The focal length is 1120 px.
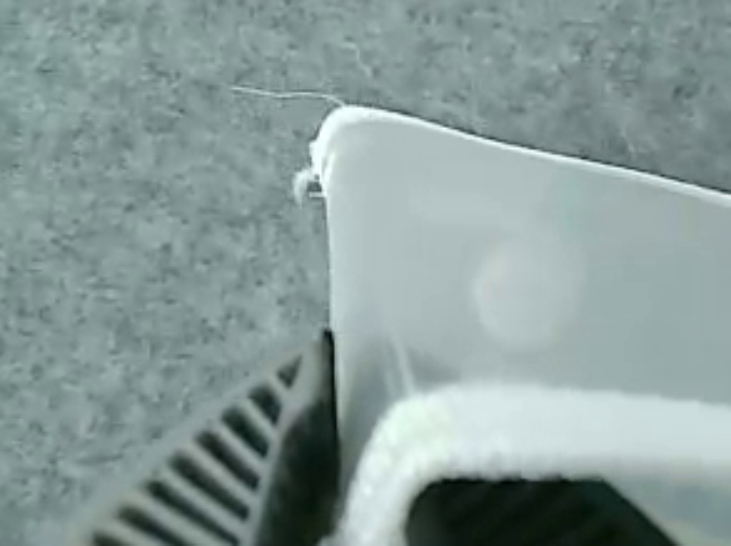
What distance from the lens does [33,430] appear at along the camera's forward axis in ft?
0.99

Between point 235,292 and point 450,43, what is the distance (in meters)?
0.10

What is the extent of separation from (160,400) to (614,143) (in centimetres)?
14.7

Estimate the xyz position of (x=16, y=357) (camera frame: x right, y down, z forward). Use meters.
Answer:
(-0.091, 0.022, 0.306)

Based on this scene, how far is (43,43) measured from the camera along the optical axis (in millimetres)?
329

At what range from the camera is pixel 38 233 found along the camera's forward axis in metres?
0.31

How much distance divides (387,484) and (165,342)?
8.08 inches

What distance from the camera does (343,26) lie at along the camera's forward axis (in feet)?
1.08

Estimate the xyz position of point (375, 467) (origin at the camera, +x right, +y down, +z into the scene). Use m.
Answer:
(0.001, 0.019, 0.109)

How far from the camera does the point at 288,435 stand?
0.12 meters

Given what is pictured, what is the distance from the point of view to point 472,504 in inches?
4.15

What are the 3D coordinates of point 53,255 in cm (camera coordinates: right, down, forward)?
(-8.4, -0.5, 31.3)

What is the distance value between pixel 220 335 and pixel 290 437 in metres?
0.19

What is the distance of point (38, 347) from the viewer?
30.7 cm

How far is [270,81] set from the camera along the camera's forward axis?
325 millimetres

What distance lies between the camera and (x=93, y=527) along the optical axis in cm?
10.1
